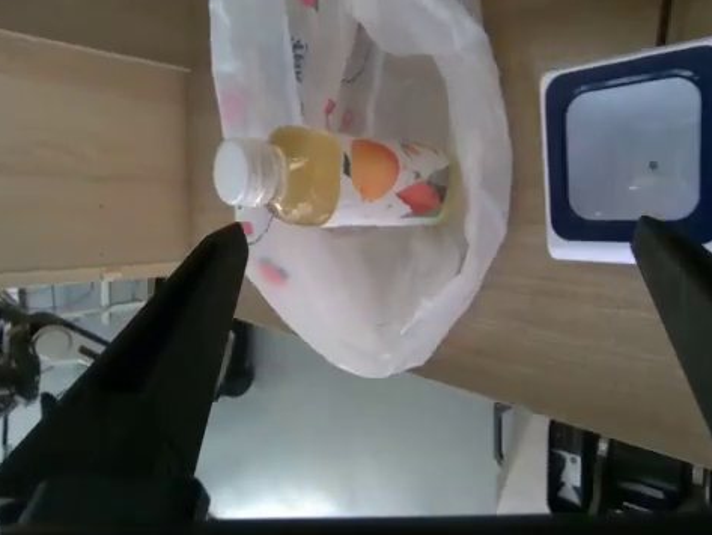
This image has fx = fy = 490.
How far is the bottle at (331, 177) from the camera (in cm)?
30.8
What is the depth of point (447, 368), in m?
0.382
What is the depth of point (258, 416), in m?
1.915
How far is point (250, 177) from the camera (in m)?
0.269
